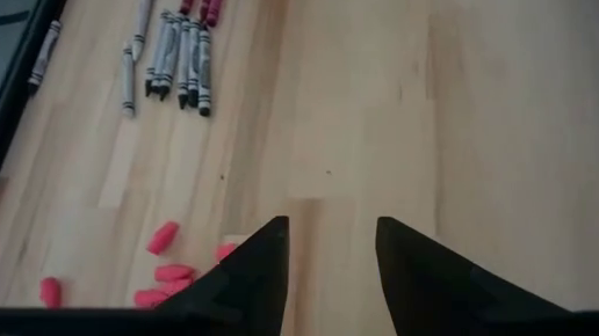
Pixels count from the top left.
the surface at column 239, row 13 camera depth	32.4 centimetres.
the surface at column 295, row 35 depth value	29.5 centimetres.
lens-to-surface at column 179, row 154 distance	29.0 centimetres.
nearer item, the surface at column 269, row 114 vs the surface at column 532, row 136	The surface at column 532, row 136.
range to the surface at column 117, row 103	33.4 centimetres.
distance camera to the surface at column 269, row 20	30.9 centimetres.
